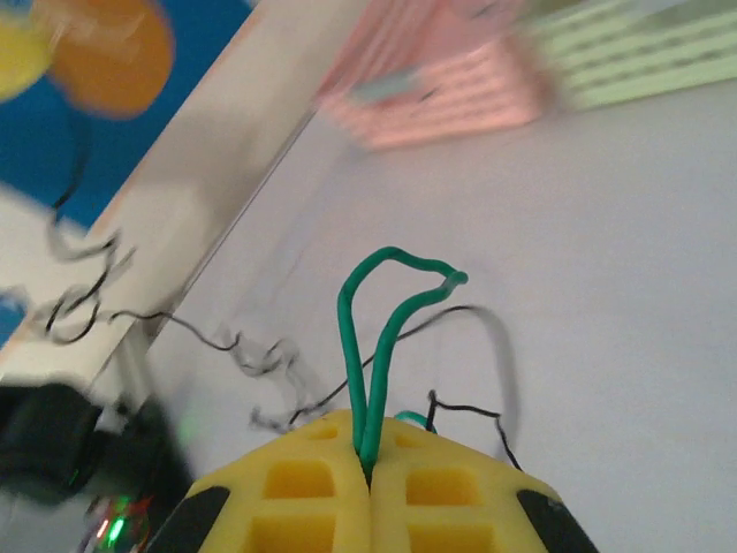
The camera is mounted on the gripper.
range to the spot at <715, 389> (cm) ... 19.1
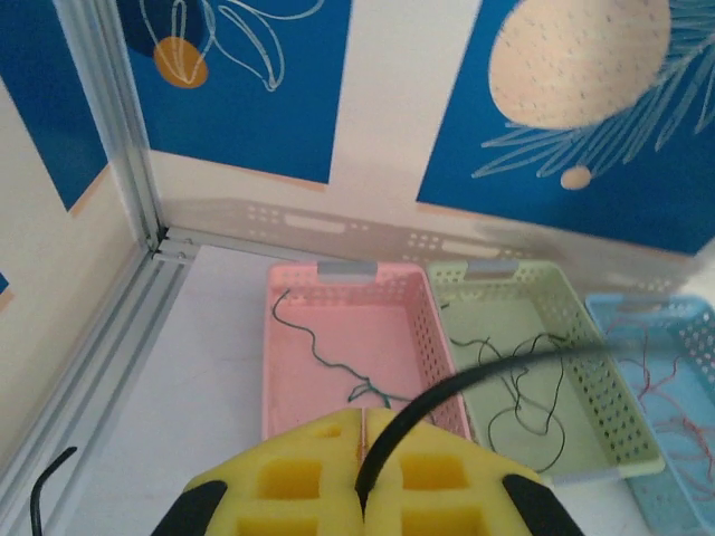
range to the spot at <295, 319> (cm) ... 60.5
